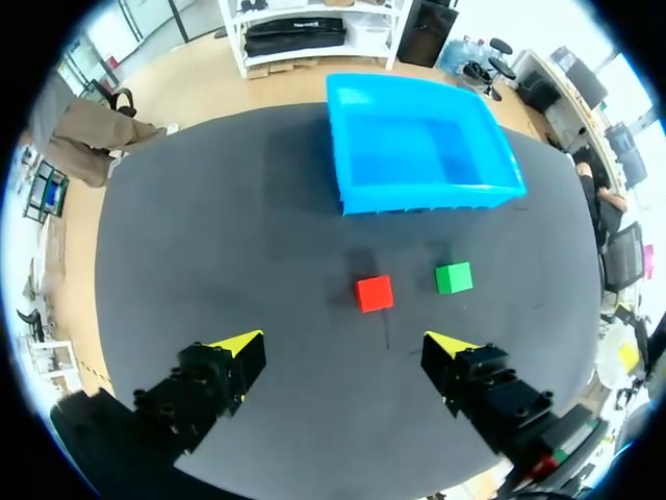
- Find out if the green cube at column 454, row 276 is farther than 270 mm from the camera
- No.
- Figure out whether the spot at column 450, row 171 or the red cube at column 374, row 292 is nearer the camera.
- The red cube at column 374, row 292.
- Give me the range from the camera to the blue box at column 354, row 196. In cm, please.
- 17.5 cm.
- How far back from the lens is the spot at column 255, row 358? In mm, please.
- 94 mm.
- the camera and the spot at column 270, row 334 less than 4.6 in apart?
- No.
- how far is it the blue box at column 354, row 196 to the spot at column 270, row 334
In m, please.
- 0.161 m.
